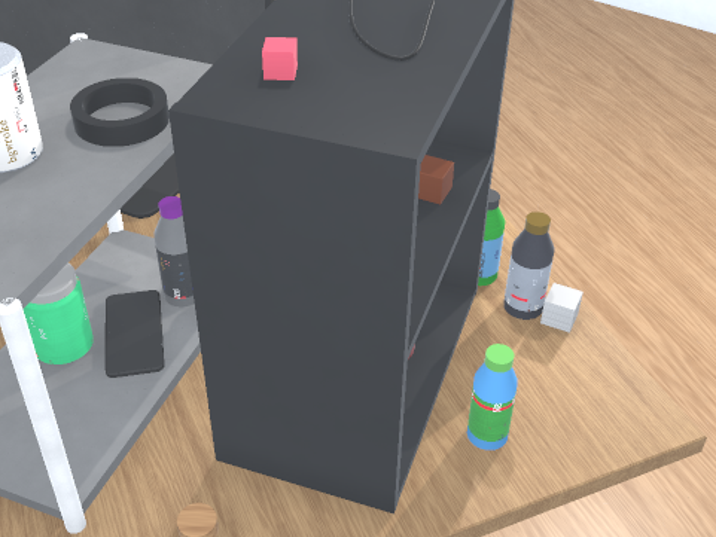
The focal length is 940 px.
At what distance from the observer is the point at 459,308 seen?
1.230 m

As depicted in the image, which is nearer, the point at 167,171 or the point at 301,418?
the point at 301,418

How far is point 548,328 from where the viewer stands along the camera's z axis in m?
1.224

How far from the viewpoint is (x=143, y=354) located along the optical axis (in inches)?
45.02

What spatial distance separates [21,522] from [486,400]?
0.510m

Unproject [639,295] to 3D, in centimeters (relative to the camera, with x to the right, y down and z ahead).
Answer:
(68.9, 6.6, 231.7)

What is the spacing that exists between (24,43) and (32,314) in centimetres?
51.5

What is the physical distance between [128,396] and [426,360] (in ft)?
1.181

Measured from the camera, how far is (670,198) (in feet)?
8.605

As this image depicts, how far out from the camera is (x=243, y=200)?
0.794 meters

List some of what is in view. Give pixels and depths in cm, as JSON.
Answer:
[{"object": "phone", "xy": [133, 333], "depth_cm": 117.0}, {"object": "cylinder", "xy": [197, 525], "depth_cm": 96.4}]

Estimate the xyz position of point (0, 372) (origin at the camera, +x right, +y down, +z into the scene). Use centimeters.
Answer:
(-43.1, 12.6, 112.9)

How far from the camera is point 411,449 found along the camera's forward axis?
105.4 centimetres

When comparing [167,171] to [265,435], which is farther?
[167,171]

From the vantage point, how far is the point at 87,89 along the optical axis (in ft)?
3.303

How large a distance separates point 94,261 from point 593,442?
0.696 metres

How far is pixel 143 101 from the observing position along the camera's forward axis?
40.48 inches
